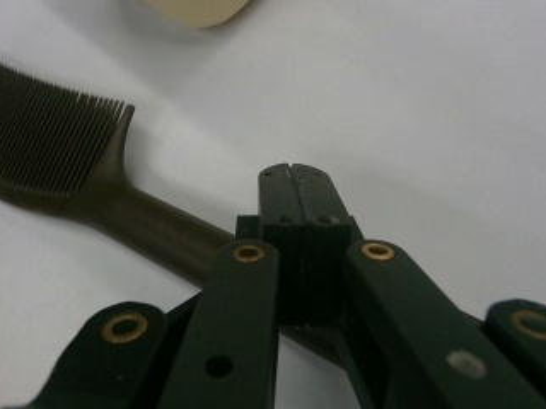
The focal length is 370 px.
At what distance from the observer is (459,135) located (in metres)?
0.114

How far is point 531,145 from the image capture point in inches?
4.26

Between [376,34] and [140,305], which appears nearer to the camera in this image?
[140,305]

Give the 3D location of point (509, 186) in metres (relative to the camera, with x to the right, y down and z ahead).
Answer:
(0.067, -0.005, 0.107)

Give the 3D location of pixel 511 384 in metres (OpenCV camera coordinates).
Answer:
(0.029, 0.022, 0.046)

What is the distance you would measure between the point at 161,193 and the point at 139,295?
0.120 ft

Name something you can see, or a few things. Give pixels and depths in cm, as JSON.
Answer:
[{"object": "comb", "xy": [38, 145], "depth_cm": 14.3}]

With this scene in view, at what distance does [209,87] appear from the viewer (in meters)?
0.141

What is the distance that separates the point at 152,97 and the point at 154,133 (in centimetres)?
1.6

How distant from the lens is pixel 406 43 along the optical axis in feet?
0.415

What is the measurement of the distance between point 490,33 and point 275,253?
0.348 feet

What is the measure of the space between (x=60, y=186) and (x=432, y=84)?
0.132 metres

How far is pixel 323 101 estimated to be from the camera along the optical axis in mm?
128

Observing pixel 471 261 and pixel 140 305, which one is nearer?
pixel 140 305

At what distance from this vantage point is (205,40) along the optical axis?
147 millimetres

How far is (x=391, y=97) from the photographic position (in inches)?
4.82

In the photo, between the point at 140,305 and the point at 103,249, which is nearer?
the point at 140,305

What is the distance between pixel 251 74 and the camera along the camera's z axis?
0.138 metres
